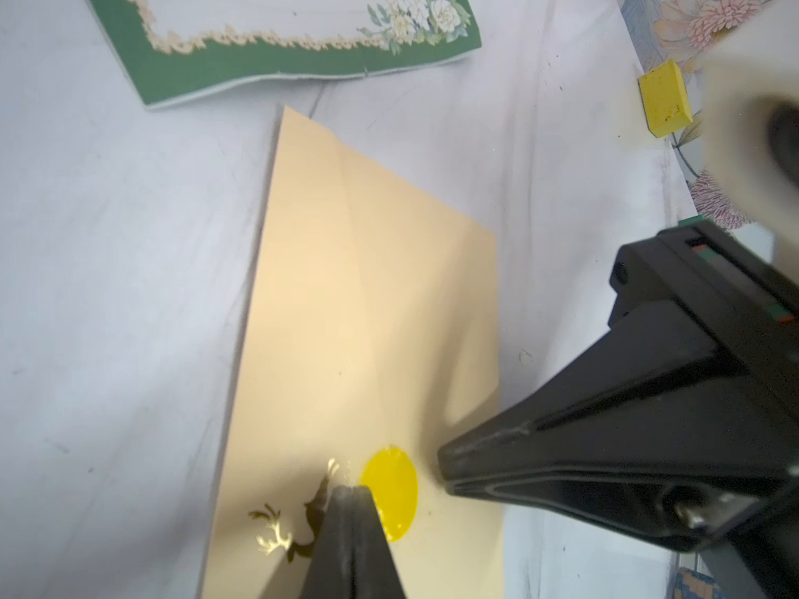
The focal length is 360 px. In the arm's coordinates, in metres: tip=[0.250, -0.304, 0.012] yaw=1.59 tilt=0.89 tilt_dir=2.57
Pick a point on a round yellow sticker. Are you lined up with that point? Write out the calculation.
Round yellow sticker: pixel (392, 492)
Going straight down, the gripper lands at: (346, 505)
Error right in the picture ~ 0.016 m
Error up in the picture ~ 0.001 m
Picture right, in the arm's axes = (cos(yaw), sin(yaw)) = (cos(1.59), sin(1.59)) = (-0.019, 1.000)
Picture up, in the arm's axes = (-sin(yaw), cos(yaw)) = (-1.000, -0.019)
Move = error right * picture right + error up * picture up = 0.016 * (-0.019, 1.000) + 0.001 * (-1.000, -0.019) = (-0.001, 0.016) m
Goal = tip + move = (0.250, -0.304) + (-0.001, 0.016) = (0.249, -0.288) m
Distance to move = sqrt((-0.001)**2 + 0.016**2) = 0.016 m
Lined up (within 0.02 m)? 0.016 < 0.02, so yes
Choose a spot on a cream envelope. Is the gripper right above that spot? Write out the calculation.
Cream envelope: pixel (372, 328)
Going straight down, the gripper lands at: (346, 505)
Error right in the picture ~ 0.009 m
Error up in the picture ~ 0.048 m
Picture right, in the arm's axes = (cos(yaw), sin(yaw)) = (cos(1.59), sin(1.59)) = (-0.019, 1.000)
Picture up, in the arm's axes = (-sin(yaw), cos(yaw)) = (-1.000, -0.019)
Move = error right * picture right + error up * picture up = 0.009 * (-0.019, 1.000) + 0.048 * (-1.000, -0.019) = (-0.048, 0.008) m
Goal = tip + move = (0.250, -0.304) + (-0.048, 0.008) = (0.202, -0.296) m
Distance to move = sqrt((-0.048)**2 + 0.008**2) = 0.049 m
Lined up (within 0.02 m)? 0.049 >= 0.02, so no
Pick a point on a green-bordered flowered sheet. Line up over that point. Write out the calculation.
Green-bordered flowered sheet: pixel (290, 59)
Going straight down, the gripper lands at: (346, 505)
Error right in the picture ~ -0.024 m
Error up in the picture ~ 0.123 m
Picture right, in the arm's axes = (cos(yaw), sin(yaw)) = (cos(1.59), sin(1.59)) = (-0.019, 1.000)
Picture up, in the arm's axes = (-sin(yaw), cos(yaw)) = (-1.000, -0.019)
Move = error right * picture right + error up * picture up = -0.024 * (-0.019, 1.000) + 0.123 * (-1.000, -0.019) = (-0.123, -0.026) m
Goal = tip + move = (0.250, -0.304) + (-0.123, -0.026) = (0.127, -0.330) m
Distance to move = sqrt((-0.123)**2 + (-0.026)**2) = 0.126 m
Lined up already (within 0.02 m)? 0.126 >= 0.02, so no
